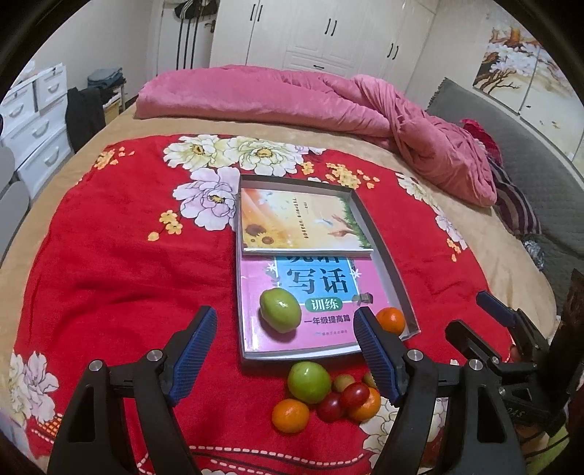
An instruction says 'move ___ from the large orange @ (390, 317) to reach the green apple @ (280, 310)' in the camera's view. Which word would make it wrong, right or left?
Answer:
right
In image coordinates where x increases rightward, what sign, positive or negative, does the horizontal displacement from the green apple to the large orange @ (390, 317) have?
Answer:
positive
